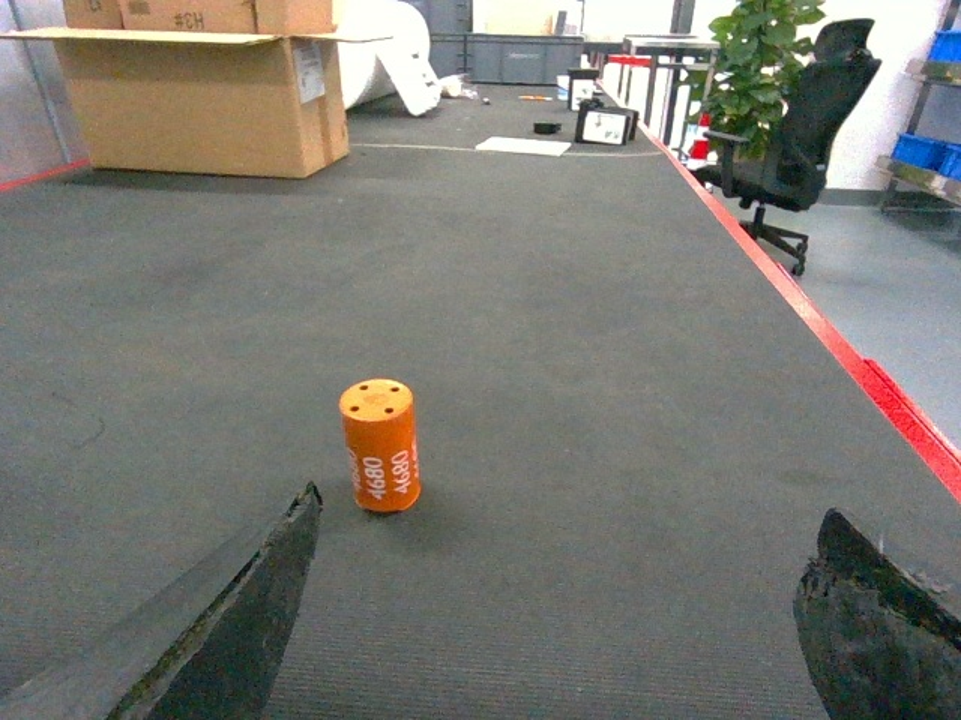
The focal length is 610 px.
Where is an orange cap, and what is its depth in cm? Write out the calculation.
Location: (382, 444)
Edge pixels: (374, 378), (386, 511)
Apparent size = sqrt((386 - 374)**2 + (511 - 378)**2) = 134 px
Physical size ~ 8.7 cm
Distance = focal length * physical size / apparent size = 610 * 8.7 / 134 = 39.6 cm
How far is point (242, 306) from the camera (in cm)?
67.5
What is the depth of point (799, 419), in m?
0.505
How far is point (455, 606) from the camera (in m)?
0.342
